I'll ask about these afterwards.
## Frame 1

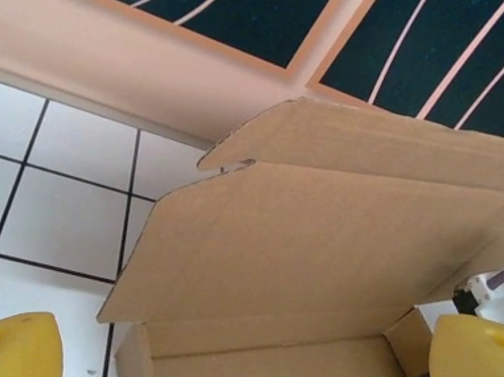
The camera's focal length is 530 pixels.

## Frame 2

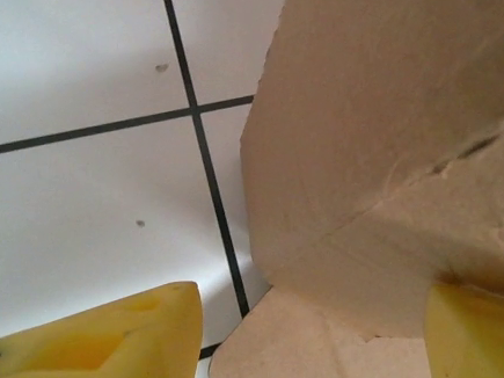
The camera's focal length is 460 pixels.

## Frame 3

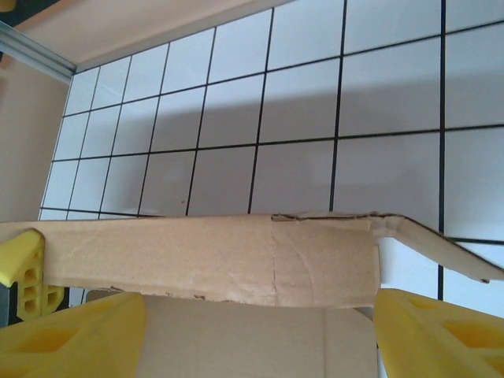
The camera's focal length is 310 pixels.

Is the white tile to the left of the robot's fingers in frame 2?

Yes

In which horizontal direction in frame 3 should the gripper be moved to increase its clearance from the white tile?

Left

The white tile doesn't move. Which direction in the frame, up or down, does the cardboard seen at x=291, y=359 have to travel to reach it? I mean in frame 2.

Up

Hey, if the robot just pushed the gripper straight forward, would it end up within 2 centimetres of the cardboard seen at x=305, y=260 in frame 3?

No

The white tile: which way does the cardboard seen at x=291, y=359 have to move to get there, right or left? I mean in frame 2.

Left

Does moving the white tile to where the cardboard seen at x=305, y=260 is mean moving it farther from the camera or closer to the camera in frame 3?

Closer

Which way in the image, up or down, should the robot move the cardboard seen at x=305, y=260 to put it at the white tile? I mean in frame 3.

Up

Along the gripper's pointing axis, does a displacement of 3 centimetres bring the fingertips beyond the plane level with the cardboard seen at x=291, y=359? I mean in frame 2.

No

